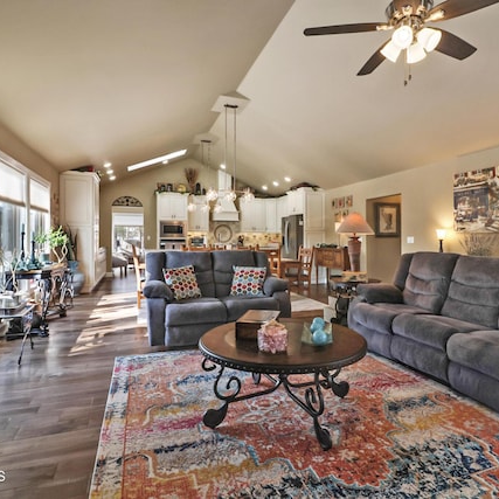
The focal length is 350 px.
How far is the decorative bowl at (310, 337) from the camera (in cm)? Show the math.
Edges: (301, 335), (333, 335)
Actual size ~ 20.1 cm
Size in the image = 333 - 301 = 32 px
Depth = focal length * actual size / size in the image = 350 * 20.1 / 32 = 219.8 cm
